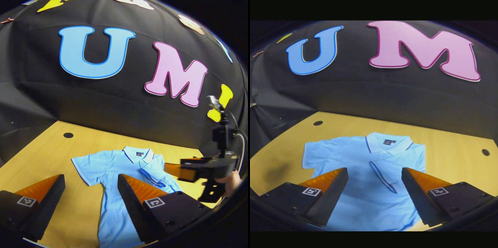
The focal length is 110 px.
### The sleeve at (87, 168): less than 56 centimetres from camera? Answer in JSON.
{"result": true}

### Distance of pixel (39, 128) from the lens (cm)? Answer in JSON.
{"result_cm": 53.0}

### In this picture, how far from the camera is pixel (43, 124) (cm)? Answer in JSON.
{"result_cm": 53.9}

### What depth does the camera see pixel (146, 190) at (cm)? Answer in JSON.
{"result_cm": 10.7}

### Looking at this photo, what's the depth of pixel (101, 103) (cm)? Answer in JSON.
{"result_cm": 51.4}

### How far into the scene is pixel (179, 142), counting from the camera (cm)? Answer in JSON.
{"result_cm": 68.7}

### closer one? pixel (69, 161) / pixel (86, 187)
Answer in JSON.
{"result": "pixel (86, 187)"}

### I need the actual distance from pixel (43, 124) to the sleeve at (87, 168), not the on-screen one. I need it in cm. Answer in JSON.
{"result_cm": 42.9}

